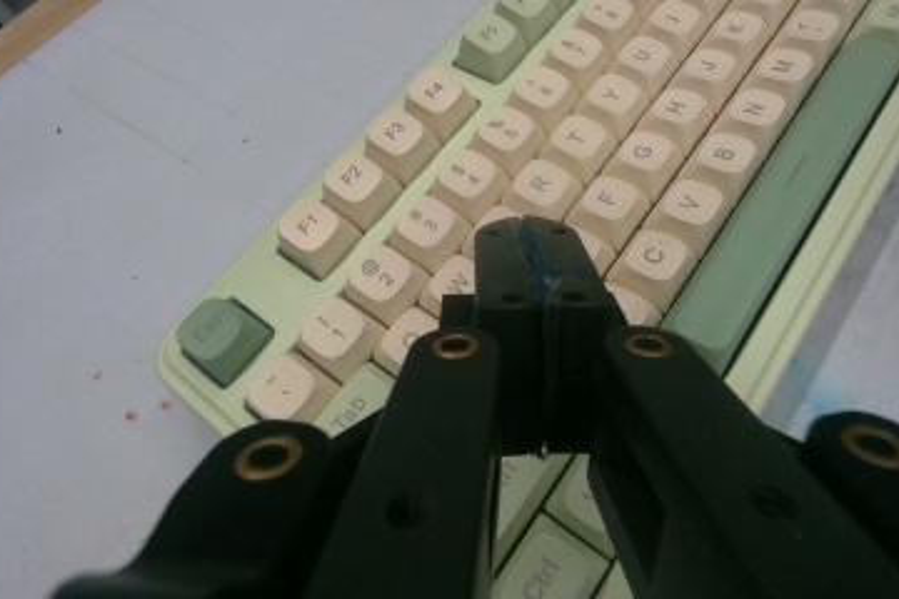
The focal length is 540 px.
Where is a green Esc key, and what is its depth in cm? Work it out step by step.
Pixel: (221, 335)
Edges: (192, 310), (248, 360)
Size in the image = √((248 − 192)² + (360 − 310)²) = 75 px
Physical size ≈ 1.9 cm
Depth = focal length × physical size ÷ size in the image = 540 × 1.9 ÷ 75 = 13.7 cm
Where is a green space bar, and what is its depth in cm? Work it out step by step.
Pixel: (735, 275)
Edges: (757, 178), (815, 212)
Size in the image = √((815 − 757)² + (212 − 178)²) = 67 px
Physical size ≈ 1.7 cm
Depth = focal length × physical size ÷ size in the image = 540 × 1.7 ÷ 67 = 13.7 cm
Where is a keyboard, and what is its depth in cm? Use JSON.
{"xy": [687, 126], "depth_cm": 15.3}
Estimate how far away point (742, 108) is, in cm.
15.3
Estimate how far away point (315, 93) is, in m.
0.236
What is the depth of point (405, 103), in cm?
16.7
